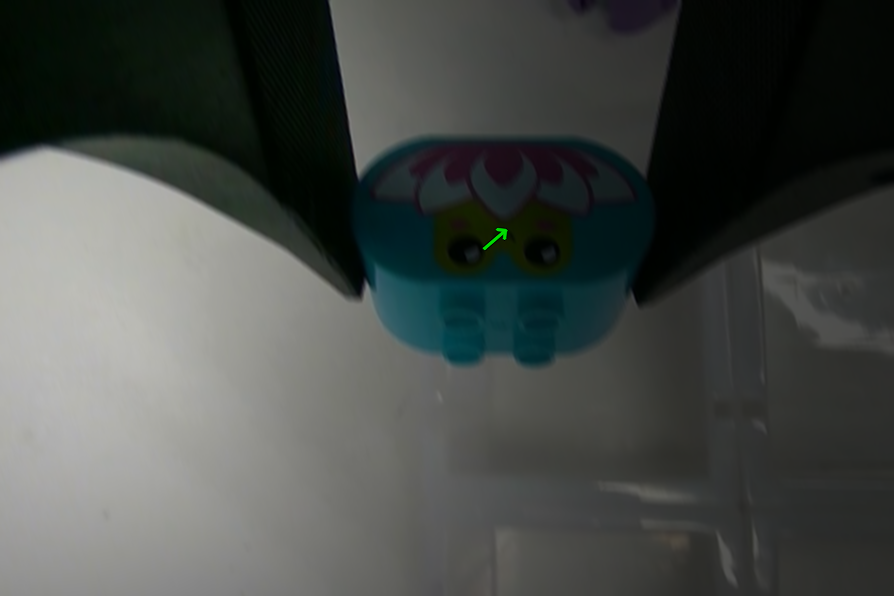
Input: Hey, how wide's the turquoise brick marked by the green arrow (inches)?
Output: 2.2 inches
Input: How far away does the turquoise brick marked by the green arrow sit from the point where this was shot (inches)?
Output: 4.9 inches
